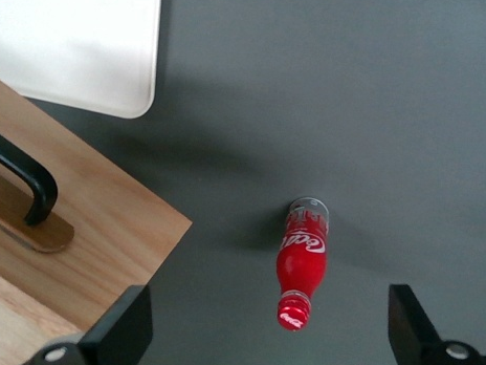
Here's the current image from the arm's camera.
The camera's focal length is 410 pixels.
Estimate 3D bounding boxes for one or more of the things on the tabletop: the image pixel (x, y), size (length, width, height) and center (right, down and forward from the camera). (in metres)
- red coca-cola bottle: [301, 260], [0.048, 0.036, 0.189], [0.065, 0.070, 0.434] m

